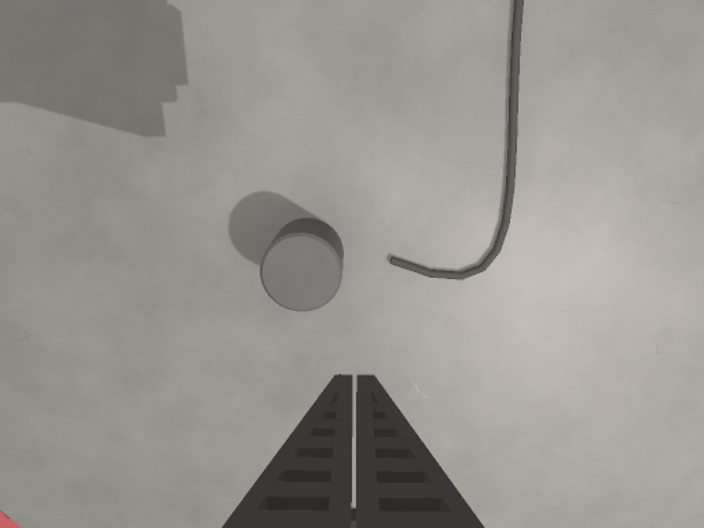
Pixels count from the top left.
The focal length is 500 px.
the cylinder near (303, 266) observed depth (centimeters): 21.9
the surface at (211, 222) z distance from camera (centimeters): 25.3
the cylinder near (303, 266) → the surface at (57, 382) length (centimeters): 16.7
